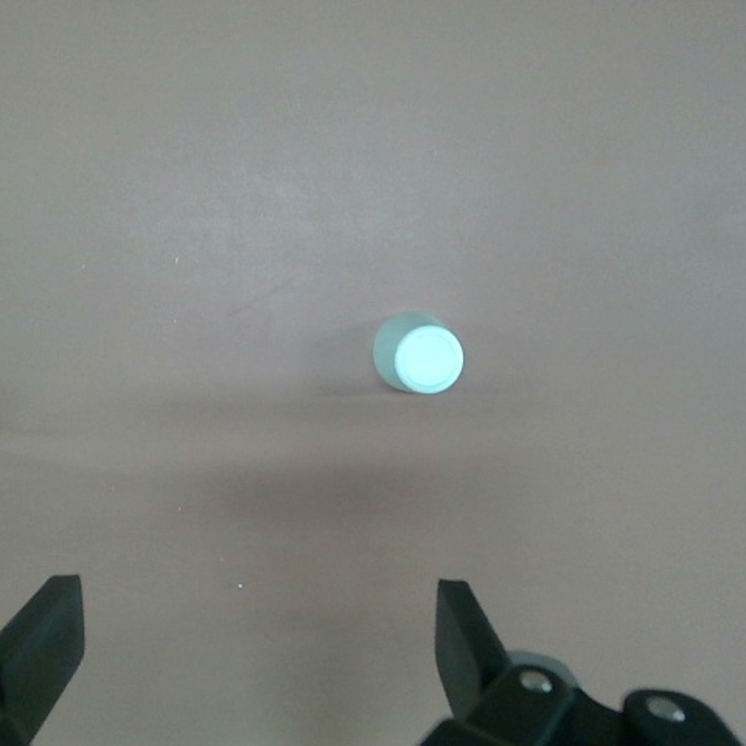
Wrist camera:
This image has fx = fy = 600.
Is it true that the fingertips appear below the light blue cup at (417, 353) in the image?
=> yes
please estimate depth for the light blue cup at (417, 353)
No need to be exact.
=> 0.49 meters
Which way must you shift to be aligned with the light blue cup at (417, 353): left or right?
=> right
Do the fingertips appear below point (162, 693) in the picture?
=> no
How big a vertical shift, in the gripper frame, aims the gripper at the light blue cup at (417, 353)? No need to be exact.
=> up 0.04 meters
